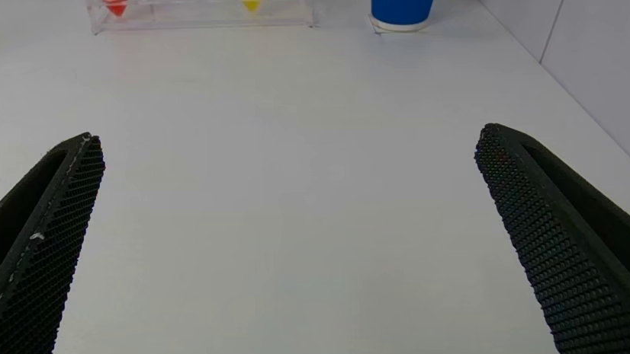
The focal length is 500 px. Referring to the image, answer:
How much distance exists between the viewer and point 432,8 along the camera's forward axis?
0.567 metres

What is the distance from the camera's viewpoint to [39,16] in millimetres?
535

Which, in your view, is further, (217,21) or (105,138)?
(217,21)

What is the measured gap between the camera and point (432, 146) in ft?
1.211

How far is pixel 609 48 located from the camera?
0.385 meters

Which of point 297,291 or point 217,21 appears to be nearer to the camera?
point 297,291

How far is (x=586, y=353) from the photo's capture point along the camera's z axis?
0.298 feet

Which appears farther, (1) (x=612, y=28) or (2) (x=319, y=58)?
(2) (x=319, y=58)

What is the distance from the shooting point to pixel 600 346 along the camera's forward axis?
8.7cm

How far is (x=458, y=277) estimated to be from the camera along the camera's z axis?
279 mm

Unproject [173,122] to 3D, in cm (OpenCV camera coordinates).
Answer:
(-11.1, -4.2, 37.8)

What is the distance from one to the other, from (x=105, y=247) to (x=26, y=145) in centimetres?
13.4

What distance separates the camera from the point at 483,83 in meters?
0.442

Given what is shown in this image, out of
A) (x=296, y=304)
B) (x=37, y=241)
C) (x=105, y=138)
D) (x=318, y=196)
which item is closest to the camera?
(x=37, y=241)

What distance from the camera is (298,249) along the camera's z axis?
11.30 inches

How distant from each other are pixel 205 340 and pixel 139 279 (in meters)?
0.054

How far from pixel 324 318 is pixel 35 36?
0.448 metres

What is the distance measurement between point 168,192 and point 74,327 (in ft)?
0.350

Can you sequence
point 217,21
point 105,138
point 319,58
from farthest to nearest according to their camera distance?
point 217,21
point 319,58
point 105,138

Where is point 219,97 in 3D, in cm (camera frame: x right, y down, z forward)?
(-8.1, -6.6, 40.9)

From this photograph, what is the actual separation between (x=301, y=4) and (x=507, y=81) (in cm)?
23.0

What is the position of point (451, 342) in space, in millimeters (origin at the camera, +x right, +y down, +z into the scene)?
(64, 79, 247)

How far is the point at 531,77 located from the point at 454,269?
0.247 metres
